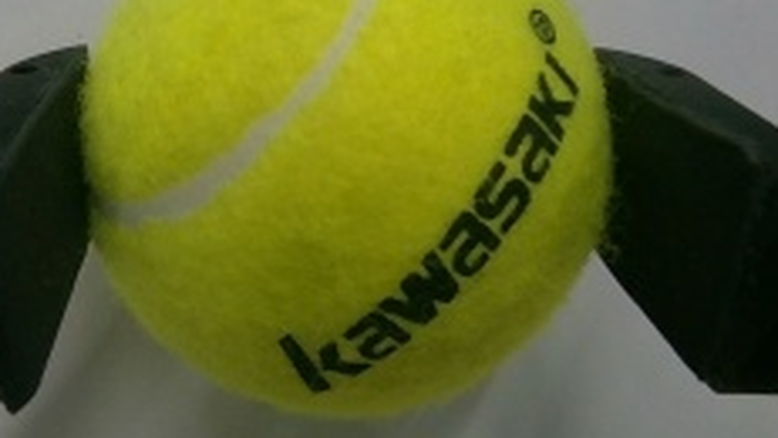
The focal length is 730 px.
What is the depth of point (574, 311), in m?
0.128
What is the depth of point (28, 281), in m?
0.080
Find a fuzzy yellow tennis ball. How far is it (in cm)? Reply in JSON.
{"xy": [345, 112], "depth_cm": 6.4}
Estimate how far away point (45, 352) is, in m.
0.086
